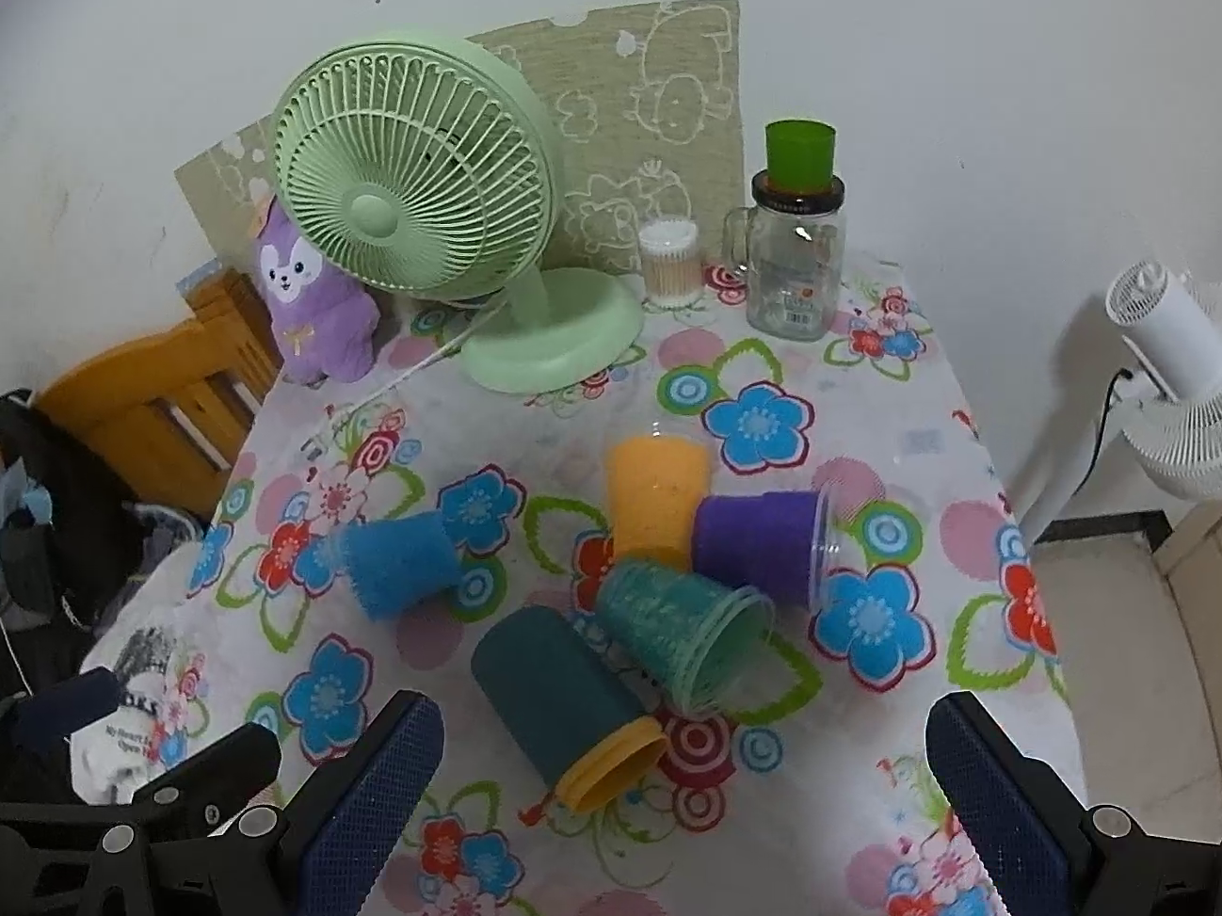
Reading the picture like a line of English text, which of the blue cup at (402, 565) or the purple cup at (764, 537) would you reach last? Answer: The purple cup.
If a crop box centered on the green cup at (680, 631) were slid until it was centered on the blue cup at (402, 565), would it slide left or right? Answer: Left.
